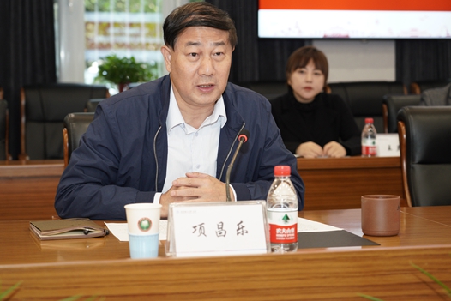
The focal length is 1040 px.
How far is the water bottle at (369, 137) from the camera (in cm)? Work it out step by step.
Opposite edges: (368, 117), (368, 156)
Physical size ≈ 16.2 cm
Apparent size = 156 - 117 = 39 px
Depth = focal length · physical size / apparent size = 1040 · 16.2 / 39 = 432.0 cm
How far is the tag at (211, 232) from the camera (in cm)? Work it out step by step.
Opposite edges: (167, 230), (268, 227)
Physical size ≈ 19.5 cm
Apparent size = √((268 - 167)² + (230 - 227)²) = 101 px
Depth = focal length · physical size / apparent size = 1040 · 19.5 / 101 = 200.8 cm
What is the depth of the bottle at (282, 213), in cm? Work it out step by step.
Opposite edges: (282, 165), (282, 252)
Physical size ≈ 16.8 cm
Apparent size = 252 - 165 = 87 px
Depth = focal length · physical size / apparent size = 1040 · 16.8 / 87 = 200.8 cm
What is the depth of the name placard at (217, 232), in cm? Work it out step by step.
Opposite edges: (167, 230), (268, 226)
Physical size ≈ 19.5 cm
Apparent size = √((268 - 167)² + (230 - 226)²) = 101 px
Depth = focal length · physical size / apparent size = 1040 · 19.5 / 101 = 200.8 cm
